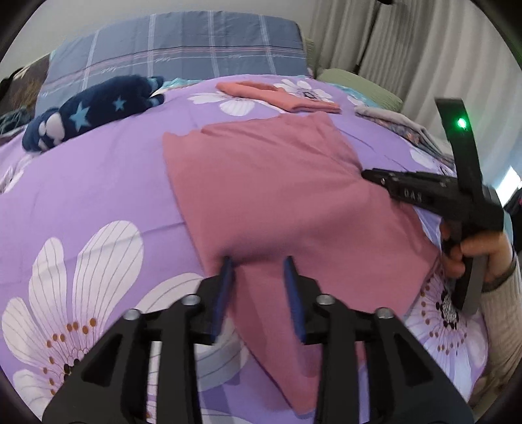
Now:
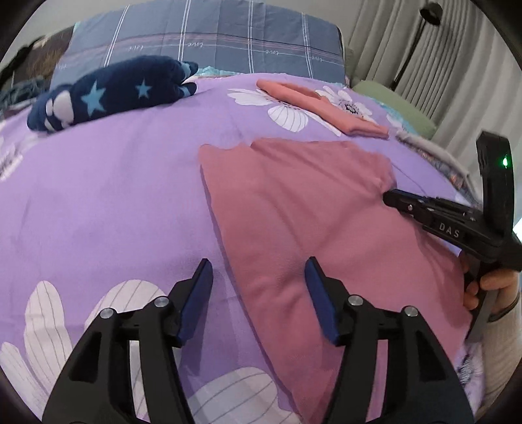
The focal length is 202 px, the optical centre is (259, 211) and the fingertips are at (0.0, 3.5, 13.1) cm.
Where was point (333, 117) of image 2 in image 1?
[281, 102]
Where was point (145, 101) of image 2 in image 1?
[121, 113]
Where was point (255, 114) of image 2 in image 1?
[209, 109]
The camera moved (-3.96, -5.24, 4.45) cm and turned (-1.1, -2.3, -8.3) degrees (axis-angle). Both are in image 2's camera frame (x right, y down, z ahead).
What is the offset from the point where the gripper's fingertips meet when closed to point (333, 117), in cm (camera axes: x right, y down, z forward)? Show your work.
In image 1: (281, 102)
Lens distortion: too large to triangulate
Estimated depth ≈ 28.4 cm
Right of the camera ≈ 11.9 cm
Down from the camera ≈ -15.1 cm
From the fingertips = (right, down, depth) - fingertips = (11.9, -15.1, 28.4) - (0.0, 3.5, 13.1) = (11.9, -18.6, 15.3) cm
Would the fingertips close on that exact spot? no
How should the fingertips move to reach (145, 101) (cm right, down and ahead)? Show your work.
In image 1: (121, 113)
Lens distortion: too large to triangulate
Estimated depth ≈ 21.8 cm
Right of the camera ≈ -16.0 cm
Down from the camera ≈ -15.5 cm
From the fingertips = (right, down, depth) - fingertips = (-16.0, -15.5, 21.8) - (0.0, 3.5, 13.1) = (-16.0, -19.0, 8.7) cm
Would the fingertips close on that exact spot? no
